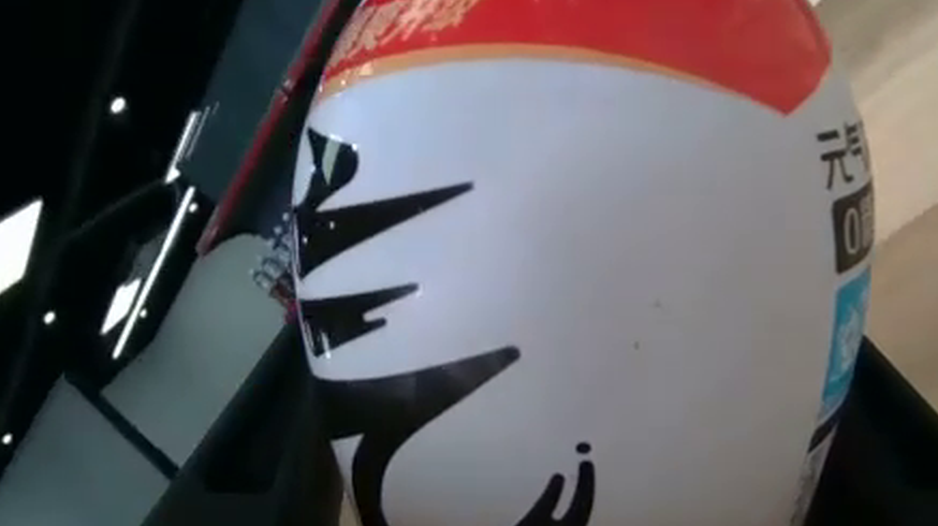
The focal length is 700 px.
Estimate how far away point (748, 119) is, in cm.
6.5
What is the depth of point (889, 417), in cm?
8.9
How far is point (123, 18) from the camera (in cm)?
280.8
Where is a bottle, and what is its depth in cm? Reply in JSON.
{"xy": [584, 190], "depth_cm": 6.5}
